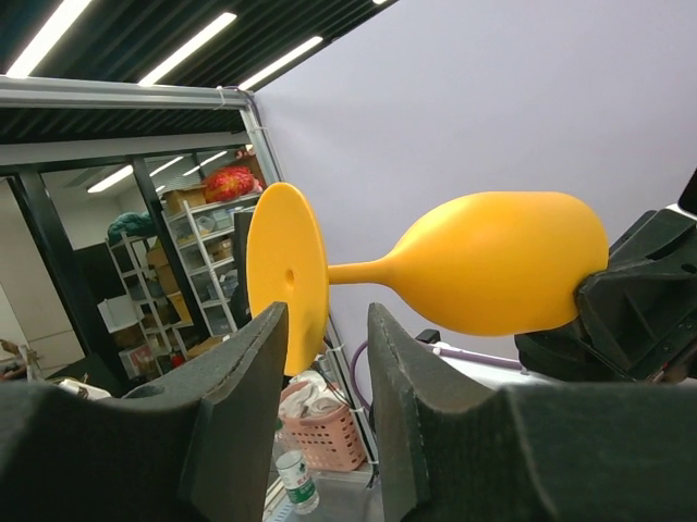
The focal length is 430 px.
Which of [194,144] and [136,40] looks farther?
[194,144]

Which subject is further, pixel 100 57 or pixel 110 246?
pixel 110 246

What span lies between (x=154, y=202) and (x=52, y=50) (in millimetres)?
1957

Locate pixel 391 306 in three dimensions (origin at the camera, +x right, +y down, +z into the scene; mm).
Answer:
(96, 100, 881)

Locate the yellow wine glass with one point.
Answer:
(490,262)

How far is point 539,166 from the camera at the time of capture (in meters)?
0.669

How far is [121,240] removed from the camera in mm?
4517

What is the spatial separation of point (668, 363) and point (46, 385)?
30.2cm

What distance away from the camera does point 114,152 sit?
13.634 feet

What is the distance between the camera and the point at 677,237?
0.256 m

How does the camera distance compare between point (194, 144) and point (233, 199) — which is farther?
point (194, 144)

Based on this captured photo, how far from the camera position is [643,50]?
0.565 meters

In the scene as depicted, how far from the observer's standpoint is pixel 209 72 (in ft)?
11.483

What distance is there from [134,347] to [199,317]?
0.798 m

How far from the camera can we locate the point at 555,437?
3.1 cm

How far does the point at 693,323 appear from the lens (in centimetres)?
24.0

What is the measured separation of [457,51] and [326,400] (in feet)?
2.661

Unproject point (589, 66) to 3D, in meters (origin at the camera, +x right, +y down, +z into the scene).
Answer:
(0.349, -0.274, 0.599)
